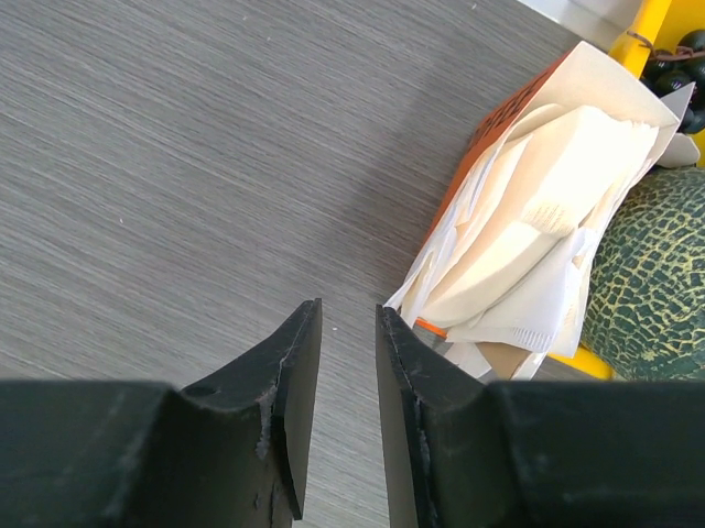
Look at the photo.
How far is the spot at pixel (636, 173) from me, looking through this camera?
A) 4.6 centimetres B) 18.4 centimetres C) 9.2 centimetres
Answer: B) 18.4 centimetres
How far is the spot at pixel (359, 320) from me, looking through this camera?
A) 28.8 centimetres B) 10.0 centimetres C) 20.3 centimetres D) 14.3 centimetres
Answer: A) 28.8 centimetres
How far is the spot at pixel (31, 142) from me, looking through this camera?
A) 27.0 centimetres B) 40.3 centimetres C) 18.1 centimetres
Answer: A) 27.0 centimetres
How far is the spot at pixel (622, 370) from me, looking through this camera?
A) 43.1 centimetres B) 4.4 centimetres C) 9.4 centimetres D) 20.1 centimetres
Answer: D) 20.1 centimetres
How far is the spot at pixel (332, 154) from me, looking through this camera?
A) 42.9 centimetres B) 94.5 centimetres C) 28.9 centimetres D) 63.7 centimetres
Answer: C) 28.9 centimetres
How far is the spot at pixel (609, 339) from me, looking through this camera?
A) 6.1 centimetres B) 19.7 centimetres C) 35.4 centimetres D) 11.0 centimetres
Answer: B) 19.7 centimetres
